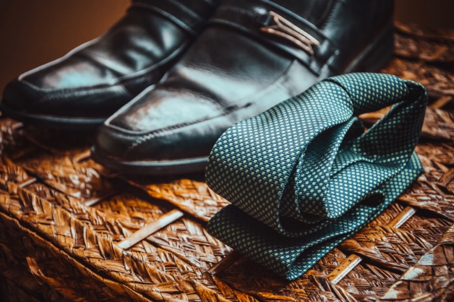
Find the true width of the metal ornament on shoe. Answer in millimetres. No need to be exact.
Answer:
Measured across, the metal ornament on shoe comes to 13 millimetres.
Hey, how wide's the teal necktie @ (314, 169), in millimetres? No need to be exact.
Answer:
The teal necktie @ (314, 169) is roughly 91 millimetres across.
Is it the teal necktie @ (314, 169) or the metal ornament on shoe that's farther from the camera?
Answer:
From the camera's viewpoint, the farther of the teal necktie @ (314, 169) and the metal ornament on shoe is the metal ornament on shoe.
